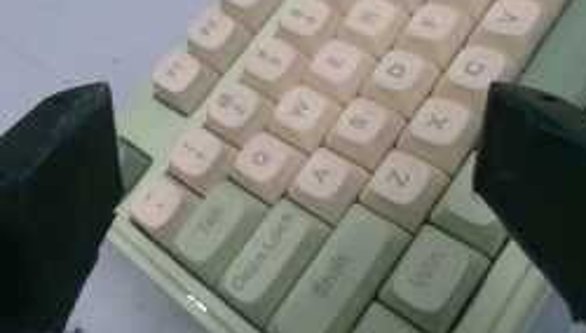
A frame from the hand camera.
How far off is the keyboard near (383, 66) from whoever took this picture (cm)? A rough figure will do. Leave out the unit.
15

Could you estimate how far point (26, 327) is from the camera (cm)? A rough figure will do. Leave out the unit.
8

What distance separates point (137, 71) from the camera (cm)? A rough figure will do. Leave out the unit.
24

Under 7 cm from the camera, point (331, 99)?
Nope.

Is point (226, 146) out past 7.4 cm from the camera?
Yep.

